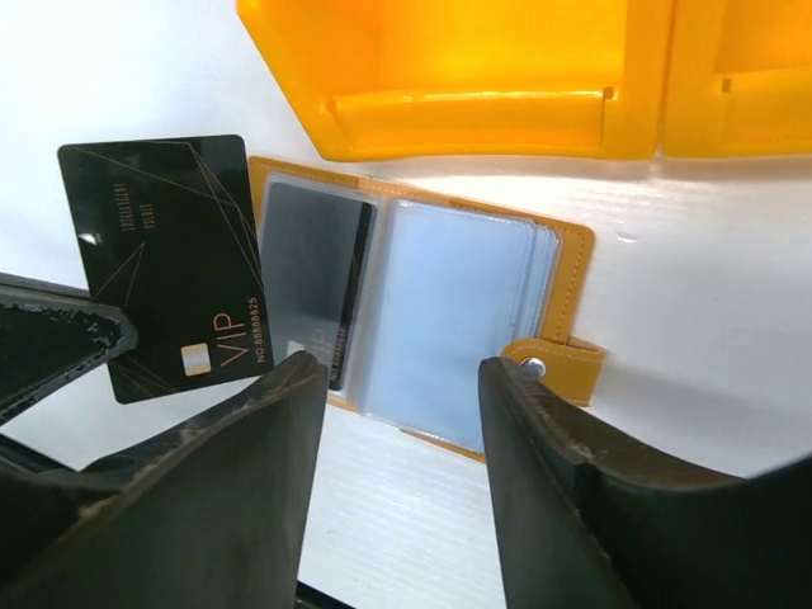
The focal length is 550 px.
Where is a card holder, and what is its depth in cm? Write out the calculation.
Location: (467, 269)
Opposite edges: (390, 423), (441, 195)
Size in the image = sqrt((441 - 390)**2 + (423 - 195)**2) = 234 px
True size ~ 10.1 cm
Depth = focal length * true size / size in the image = 550 * 10.1 / 234 = 23.7 cm
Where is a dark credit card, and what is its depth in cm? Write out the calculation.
Location: (157, 190)
Opposite edges: (148, 141), (201, 386)
Size in the image = sqrt((201 - 148)**2 + (386 - 141)**2) = 251 px
True size ~ 8.4 cm
Depth = focal length * true size / size in the image = 550 * 8.4 / 251 = 18.4 cm
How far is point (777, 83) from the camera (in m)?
0.139
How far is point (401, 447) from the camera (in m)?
0.248
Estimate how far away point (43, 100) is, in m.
0.312
